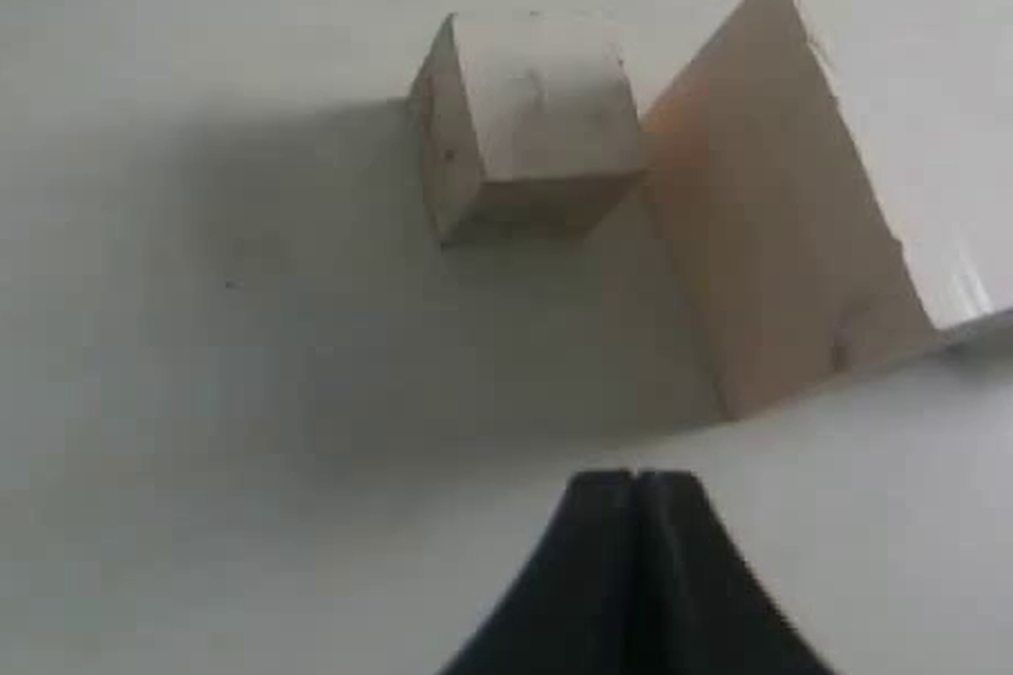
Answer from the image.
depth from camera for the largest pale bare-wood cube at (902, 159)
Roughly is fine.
About 21 cm
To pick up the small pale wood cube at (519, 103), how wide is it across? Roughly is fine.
About 5 cm
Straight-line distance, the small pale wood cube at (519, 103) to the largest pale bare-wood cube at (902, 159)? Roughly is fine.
About 8 cm
